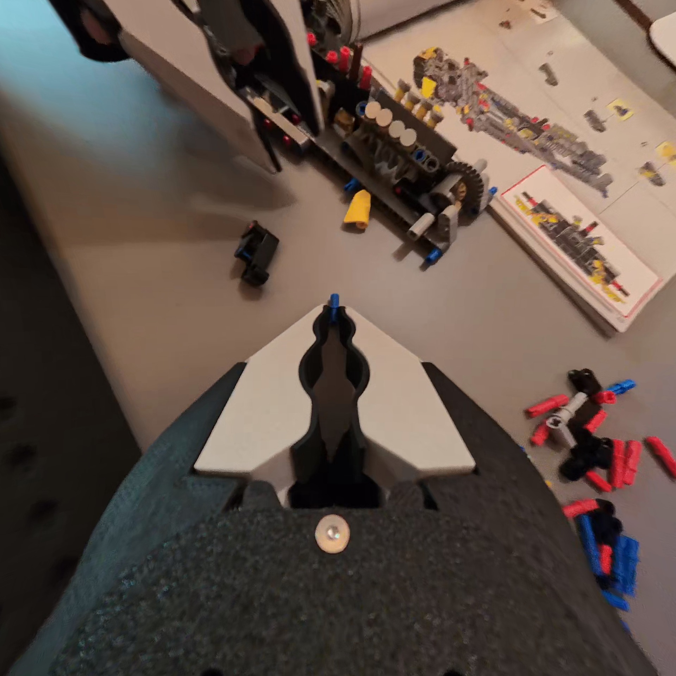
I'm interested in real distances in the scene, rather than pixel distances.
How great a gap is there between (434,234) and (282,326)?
10.2 centimetres

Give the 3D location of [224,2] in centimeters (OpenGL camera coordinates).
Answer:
(-5.1, 15.0, -12.7)

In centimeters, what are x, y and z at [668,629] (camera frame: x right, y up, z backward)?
(15.4, -13.6, -13.3)

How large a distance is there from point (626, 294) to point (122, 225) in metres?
0.299

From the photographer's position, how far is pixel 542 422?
0.151 m

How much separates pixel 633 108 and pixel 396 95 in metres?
0.217

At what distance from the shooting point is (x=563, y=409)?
150 millimetres

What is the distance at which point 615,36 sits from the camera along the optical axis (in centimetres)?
24.8

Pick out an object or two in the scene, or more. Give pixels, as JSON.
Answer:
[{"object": "blue pin", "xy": [333, 300]}]

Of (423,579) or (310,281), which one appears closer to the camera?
(423,579)

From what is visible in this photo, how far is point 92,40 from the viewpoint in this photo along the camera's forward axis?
11.9cm

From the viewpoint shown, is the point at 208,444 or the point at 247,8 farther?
the point at 247,8

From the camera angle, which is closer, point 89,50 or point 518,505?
point 518,505

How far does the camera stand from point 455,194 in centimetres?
16.6

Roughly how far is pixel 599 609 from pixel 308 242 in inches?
6.50

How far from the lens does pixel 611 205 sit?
195 millimetres

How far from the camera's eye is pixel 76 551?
0.328 feet

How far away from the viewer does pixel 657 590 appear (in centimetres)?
13.7
